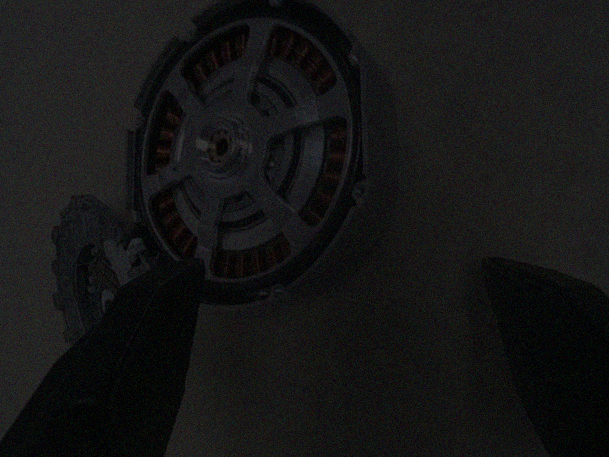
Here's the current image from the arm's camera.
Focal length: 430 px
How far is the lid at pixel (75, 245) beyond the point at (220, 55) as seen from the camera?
The lid at pixel (75, 245) is more remote from the camera than the point at (220, 55) by 1.4 inches.
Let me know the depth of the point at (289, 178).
The distance between the lens and the point at (289, 178) is 4.5 inches.
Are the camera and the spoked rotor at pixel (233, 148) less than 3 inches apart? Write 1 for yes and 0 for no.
0
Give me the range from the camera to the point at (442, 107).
Measured from the camera, the point at (442, 107) is 4.6 inches away.
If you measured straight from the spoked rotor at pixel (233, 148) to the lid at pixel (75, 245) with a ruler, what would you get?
The direct distance between the spoked rotor at pixel (233, 148) and the lid at pixel (75, 245) works out to 3.8 inches.
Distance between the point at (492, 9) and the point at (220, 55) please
The distance separating the point at (492, 9) and the point at (220, 55) is roughly 3.1 inches.
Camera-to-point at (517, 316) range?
The camera is separated from the point at (517, 316) by 3.3 inches.
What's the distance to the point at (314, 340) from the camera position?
The picture puts the point at (314, 340) at a depth of 5.1 inches.
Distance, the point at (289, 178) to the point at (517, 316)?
The distance separating the point at (289, 178) and the point at (517, 316) is roughly 2.5 inches.
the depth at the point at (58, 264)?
Relative to the camera, the point at (58, 264) sits at a depth of 7.0 inches.
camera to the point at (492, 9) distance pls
The estimated depth of the point at (492, 9) from the camera is 4.4 inches.
